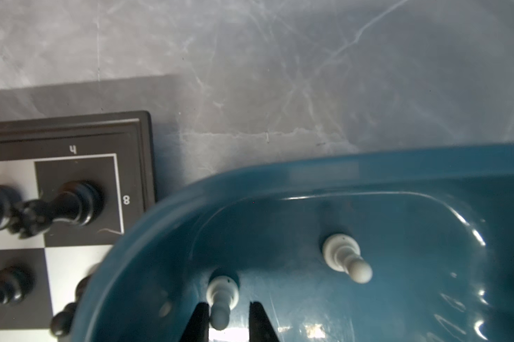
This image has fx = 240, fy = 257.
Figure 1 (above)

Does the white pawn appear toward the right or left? right
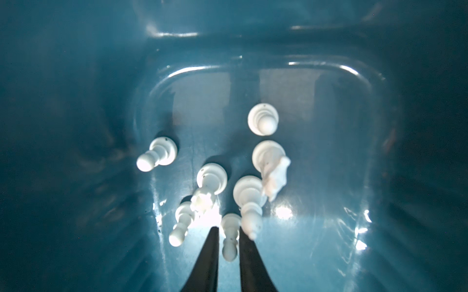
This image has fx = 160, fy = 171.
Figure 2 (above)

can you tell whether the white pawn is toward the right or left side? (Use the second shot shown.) left
